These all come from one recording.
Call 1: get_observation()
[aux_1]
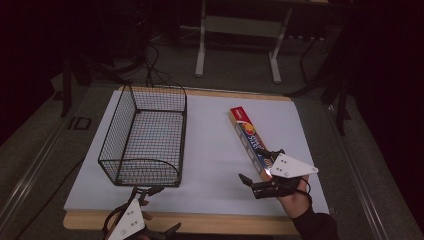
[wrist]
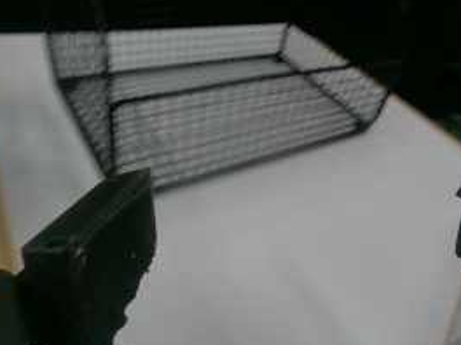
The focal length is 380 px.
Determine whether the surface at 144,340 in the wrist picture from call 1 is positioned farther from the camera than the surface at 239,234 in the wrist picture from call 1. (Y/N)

N

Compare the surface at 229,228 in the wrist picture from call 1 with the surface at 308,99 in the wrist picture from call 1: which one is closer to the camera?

surface at 229,228 in the wrist picture from call 1

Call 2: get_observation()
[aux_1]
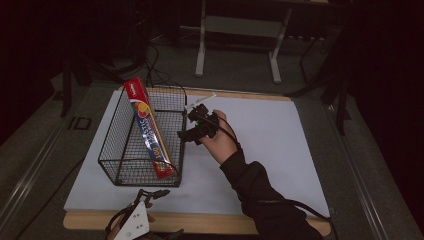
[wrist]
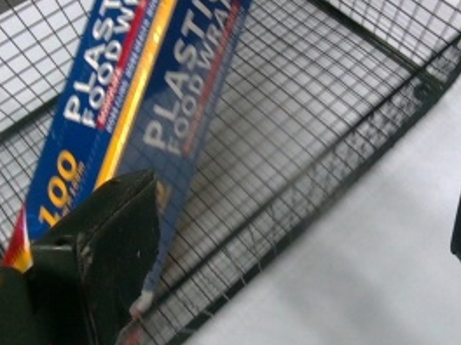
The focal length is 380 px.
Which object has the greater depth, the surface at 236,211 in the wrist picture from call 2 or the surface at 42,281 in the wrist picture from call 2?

surface at 236,211 in the wrist picture from call 2

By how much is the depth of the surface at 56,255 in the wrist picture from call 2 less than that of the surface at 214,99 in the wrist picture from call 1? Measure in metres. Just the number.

0.402

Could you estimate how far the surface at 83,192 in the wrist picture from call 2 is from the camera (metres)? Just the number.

0.169

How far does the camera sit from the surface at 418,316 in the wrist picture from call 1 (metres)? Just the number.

0.283

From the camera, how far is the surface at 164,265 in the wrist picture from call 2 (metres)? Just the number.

0.249

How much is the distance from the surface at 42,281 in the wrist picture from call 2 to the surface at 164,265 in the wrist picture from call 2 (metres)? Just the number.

0.187

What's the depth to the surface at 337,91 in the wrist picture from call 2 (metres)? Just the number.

0.288

